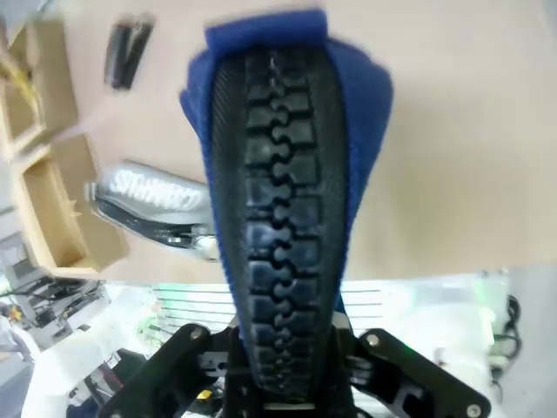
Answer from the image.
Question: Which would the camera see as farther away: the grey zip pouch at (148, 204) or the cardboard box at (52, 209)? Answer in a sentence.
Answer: The cardboard box lies farther out.

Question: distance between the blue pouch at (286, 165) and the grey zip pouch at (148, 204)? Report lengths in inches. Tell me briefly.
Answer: Approximately 15.7 inches.

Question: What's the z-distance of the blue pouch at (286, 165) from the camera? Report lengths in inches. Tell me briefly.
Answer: Maybe 2.3 inches.

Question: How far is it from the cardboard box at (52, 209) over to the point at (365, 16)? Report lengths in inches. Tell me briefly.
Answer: Estimated: 26.4 inches.

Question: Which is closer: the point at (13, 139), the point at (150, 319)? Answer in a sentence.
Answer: I'd say the point at (13, 139).

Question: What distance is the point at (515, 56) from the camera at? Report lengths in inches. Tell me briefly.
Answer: Roughly 9.2 inches from the viewpoint.

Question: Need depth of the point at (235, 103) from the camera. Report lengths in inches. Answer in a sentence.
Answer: It's roughly 2.3 inches from the lens.

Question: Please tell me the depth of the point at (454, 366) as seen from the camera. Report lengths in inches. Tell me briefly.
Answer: About 13.4 inches from the camera.

